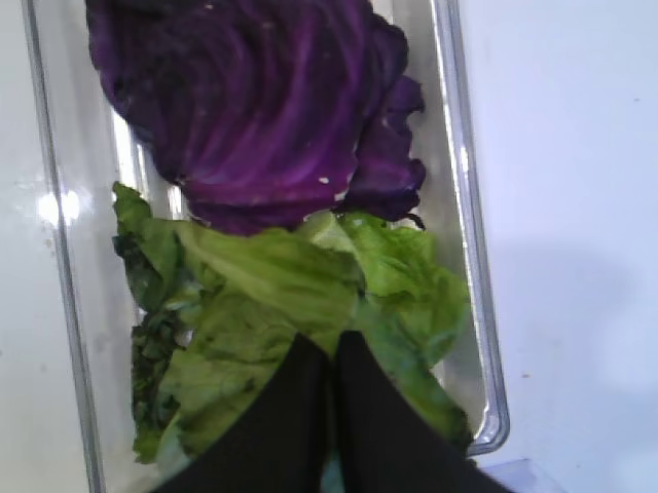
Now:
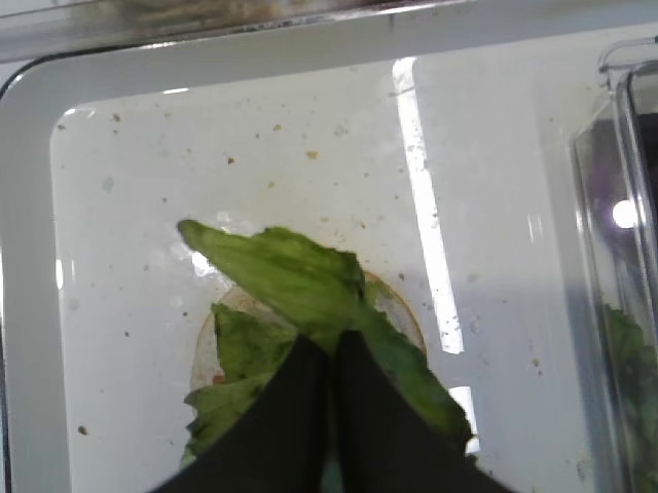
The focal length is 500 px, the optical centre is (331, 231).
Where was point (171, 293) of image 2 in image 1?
out of view
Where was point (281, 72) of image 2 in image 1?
out of view
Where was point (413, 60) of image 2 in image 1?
out of view
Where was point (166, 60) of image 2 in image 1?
out of view
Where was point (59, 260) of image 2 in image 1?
out of view
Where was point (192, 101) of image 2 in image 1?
out of view
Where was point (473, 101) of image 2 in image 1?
out of view
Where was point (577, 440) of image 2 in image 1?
[88, 315]
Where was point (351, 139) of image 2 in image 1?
out of view
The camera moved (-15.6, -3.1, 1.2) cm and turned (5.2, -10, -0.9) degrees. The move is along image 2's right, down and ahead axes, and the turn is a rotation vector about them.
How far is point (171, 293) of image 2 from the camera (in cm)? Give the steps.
Same point in image 1: out of view, so can't triangulate
Depth: about 21.0 cm
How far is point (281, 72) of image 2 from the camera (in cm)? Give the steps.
Same point in image 1: out of view, so can't triangulate
Depth: about 21.7 cm
